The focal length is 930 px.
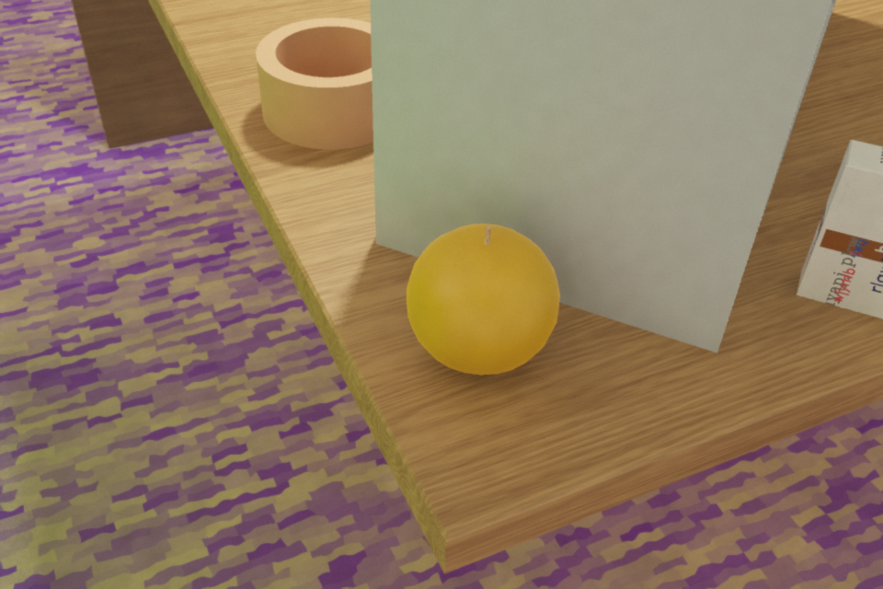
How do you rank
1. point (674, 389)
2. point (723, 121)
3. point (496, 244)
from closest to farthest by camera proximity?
point (723, 121)
point (496, 244)
point (674, 389)

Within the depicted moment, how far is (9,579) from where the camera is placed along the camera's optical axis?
1.18 metres

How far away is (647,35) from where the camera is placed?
1.349 feet

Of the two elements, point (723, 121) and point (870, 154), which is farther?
point (870, 154)

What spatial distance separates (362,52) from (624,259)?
294 mm

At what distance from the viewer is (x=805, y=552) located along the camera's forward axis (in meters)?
1.24

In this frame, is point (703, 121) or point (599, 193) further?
point (599, 193)

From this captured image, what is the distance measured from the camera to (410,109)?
492 millimetres

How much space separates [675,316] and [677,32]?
16.0cm

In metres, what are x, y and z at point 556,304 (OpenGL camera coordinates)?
(0.058, -0.005, -0.462)

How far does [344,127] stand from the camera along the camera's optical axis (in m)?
0.63

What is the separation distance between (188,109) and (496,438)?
1639mm

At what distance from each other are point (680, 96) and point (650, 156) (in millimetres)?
36

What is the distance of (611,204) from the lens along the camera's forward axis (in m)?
0.47

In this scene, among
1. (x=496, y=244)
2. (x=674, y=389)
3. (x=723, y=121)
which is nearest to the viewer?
(x=723, y=121)

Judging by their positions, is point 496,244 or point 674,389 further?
point 674,389

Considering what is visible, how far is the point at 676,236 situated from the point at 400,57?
167 millimetres

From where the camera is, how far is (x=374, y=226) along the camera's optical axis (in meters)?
0.58

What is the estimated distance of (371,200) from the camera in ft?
1.96

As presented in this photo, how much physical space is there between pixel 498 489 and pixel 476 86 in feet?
0.65

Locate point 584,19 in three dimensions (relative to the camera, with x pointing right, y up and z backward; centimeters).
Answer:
(6.5, 12.4, -41.9)

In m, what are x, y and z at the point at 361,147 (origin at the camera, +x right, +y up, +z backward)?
(-0.056, 0.102, -0.644)

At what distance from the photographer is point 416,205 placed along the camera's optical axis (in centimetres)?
53.2
